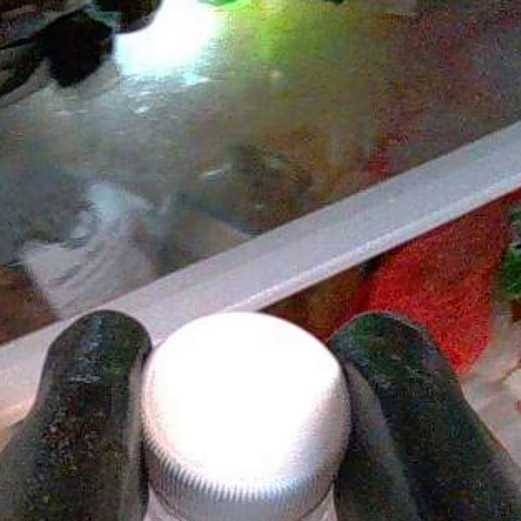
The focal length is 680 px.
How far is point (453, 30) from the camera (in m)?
0.470
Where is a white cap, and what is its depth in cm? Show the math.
Position in the image: (245, 413)
Edge pixels: (143, 423), (348, 423)
Apparent span = 348 - 143 = 205 px
True span ≈ 2.5 cm
Depth = focal length * true span / apparent span = 680 * 2.5 / 205 = 8.3 cm
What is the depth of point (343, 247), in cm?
30.7
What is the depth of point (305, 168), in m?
0.436
